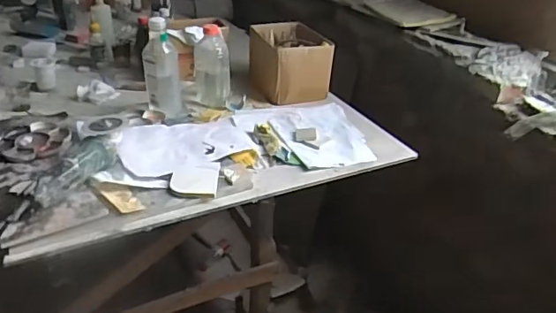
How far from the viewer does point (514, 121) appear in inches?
46.23

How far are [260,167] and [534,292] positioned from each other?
30.61 inches

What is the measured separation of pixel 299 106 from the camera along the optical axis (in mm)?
1366

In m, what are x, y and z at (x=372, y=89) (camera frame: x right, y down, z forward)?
(0.306, -0.215, 1.617)

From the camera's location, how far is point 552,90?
123.2 centimetres

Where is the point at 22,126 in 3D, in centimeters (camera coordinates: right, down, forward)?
(-58.7, -6.8, 115.1)

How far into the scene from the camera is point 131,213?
938 millimetres

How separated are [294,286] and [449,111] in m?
0.828

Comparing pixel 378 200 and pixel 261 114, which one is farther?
pixel 378 200

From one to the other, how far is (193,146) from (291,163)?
221mm

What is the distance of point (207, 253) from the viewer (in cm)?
195.8

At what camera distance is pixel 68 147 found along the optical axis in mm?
1097

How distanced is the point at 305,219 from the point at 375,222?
12.11 inches

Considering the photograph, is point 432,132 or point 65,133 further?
point 432,132

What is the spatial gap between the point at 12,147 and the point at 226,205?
1.609 ft

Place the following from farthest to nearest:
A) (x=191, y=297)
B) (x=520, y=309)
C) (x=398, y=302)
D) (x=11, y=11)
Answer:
(x=11, y=11) > (x=398, y=302) > (x=191, y=297) > (x=520, y=309)

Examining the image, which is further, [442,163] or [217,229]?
[217,229]

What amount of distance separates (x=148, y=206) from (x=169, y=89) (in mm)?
393

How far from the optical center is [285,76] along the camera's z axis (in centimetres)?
132.5

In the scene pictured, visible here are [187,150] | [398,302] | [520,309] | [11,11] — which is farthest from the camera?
[11,11]

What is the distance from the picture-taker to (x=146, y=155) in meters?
1.081

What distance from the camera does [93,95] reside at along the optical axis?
1377 millimetres

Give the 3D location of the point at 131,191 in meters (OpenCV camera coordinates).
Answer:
(-0.289, 0.069, 0.991)
